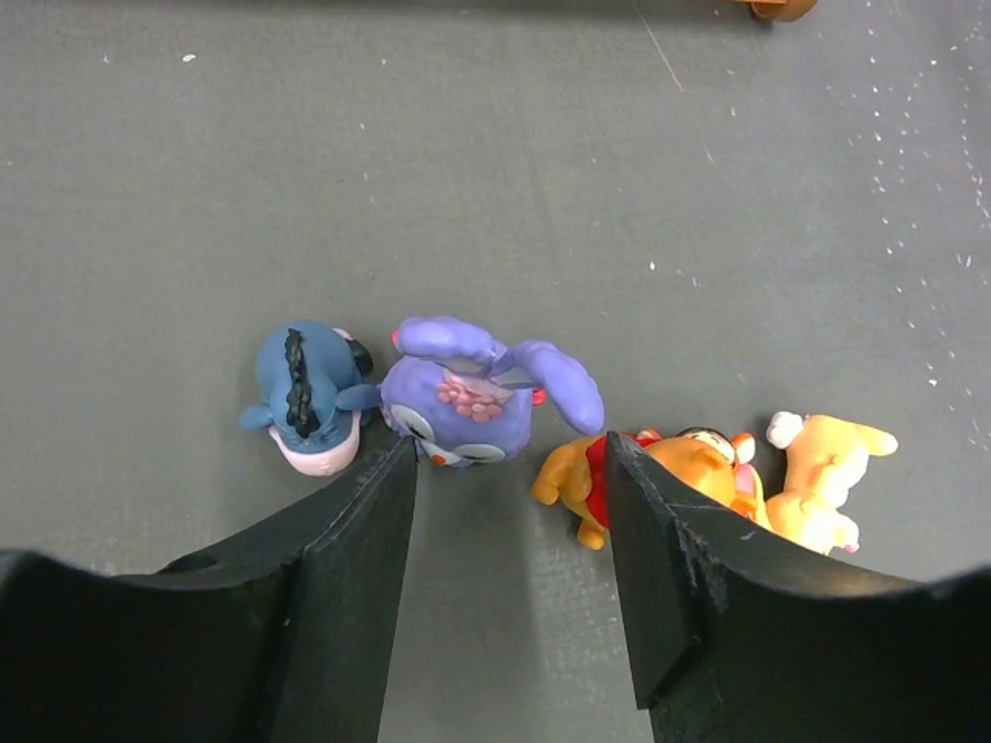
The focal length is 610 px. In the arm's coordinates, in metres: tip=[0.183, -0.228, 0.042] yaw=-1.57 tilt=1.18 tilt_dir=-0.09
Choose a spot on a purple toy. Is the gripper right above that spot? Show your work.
Purple toy: at (459, 387)
Where the gripper would land: (507, 450)
Error right in the image: about -0.014 m
Error up in the image: about 0.011 m
Image right, in the arm's axes = (cos(yaw), sin(yaw)) = (cos(-1.57), sin(-1.57)) = (0.001, -1.000)
Image up, in the arm's axes = (-sin(yaw), cos(yaw)) = (1.000, 0.001)
Move = error right * image right + error up * image up = -0.014 * (0.001, -1.000) + 0.011 * (1.000, 0.001) = (0.011, 0.014) m
Target = tip + move = (0.183, -0.228) + (0.011, 0.014) = (0.194, -0.214) m
Length of the move = sqrt(0.011^2 + 0.014^2) = 0.018 m
Lined up (within 0.02 m)? 0.018 < 0.02, so yes
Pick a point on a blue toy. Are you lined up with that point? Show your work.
Blue toy: at (312, 367)
Where the gripper would land: (507, 450)
Error right in the image: about -0.047 m
Error up in the image: about 0.016 m
Image right, in the arm's axes = (cos(yaw), sin(yaw)) = (cos(-1.57), sin(-1.57)) = (0.001, -1.000)
Image up, in the arm's axes = (-sin(yaw), cos(yaw)) = (1.000, 0.001)
Move = error right * image right + error up * image up = -0.047 * (0.001, -1.000) + 0.016 * (1.000, 0.001) = (0.016, 0.047) m
Target = tip + move = (0.183, -0.228) + (0.016, 0.047) = (0.199, -0.181) m
Length of the move = sqrt(0.016^2 + 0.047^2) = 0.050 m
Lined up (within 0.02 m)? 0.050 >= 0.02, so no
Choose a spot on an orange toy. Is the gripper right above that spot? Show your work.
Orange toy: at (830, 449)
Where the gripper would land: (507, 450)
Error right in the image: about 0.100 m
Error up in the image: about 0.005 m
Image right, in the arm's axes = (cos(yaw), sin(yaw)) = (cos(-1.57), sin(-1.57)) = (0.001, -1.000)
Image up, in the arm's axes = (-sin(yaw), cos(yaw)) = (1.000, 0.001)
Move = error right * image right + error up * image up = 0.100 * (0.001, -1.000) + 0.005 * (1.000, 0.001) = (0.005, -0.100) m
Target = tip + move = (0.183, -0.228) + (0.005, -0.100) = (0.188, -0.328) m
Length of the move = sqrt(0.005^2 + (-0.100)^2) = 0.100 m
Lined up (within 0.02 m)? 0.100 >= 0.02, so no
